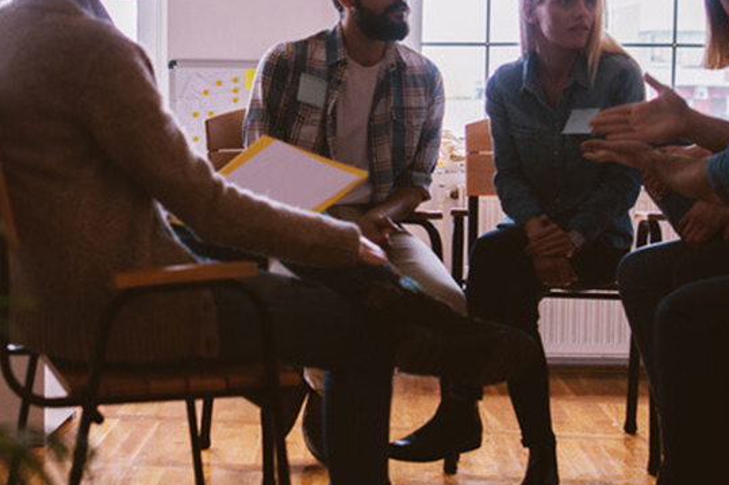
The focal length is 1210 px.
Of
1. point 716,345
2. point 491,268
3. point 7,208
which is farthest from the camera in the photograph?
point 491,268

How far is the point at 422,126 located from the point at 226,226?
132 centimetres

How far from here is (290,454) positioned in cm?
321

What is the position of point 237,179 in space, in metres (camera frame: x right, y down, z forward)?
(-0.23, -0.12, 2.21)

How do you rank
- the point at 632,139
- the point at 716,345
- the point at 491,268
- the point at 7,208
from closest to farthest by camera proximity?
the point at 7,208, the point at 716,345, the point at 632,139, the point at 491,268

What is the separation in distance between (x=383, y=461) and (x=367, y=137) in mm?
1177

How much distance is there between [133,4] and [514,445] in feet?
8.10

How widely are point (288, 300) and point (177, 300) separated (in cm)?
18

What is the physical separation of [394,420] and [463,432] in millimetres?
784

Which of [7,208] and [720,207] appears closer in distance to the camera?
[7,208]

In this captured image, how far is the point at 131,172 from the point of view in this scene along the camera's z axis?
1.67 metres

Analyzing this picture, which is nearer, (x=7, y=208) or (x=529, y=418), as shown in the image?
(x=7, y=208)

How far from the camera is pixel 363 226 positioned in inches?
106

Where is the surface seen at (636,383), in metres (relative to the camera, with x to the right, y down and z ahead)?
(0.73, 0.38, 3.39)

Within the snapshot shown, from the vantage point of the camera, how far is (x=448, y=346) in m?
1.86

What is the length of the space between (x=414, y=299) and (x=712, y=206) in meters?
0.90

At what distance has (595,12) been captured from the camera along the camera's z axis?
9.87 ft

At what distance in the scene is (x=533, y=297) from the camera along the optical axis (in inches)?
115

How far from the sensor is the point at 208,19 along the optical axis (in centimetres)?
456

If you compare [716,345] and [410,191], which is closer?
[716,345]

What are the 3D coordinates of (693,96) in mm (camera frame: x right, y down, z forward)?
(1269, -567, 4916)

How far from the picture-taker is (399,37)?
116 inches

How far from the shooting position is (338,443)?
1.92m
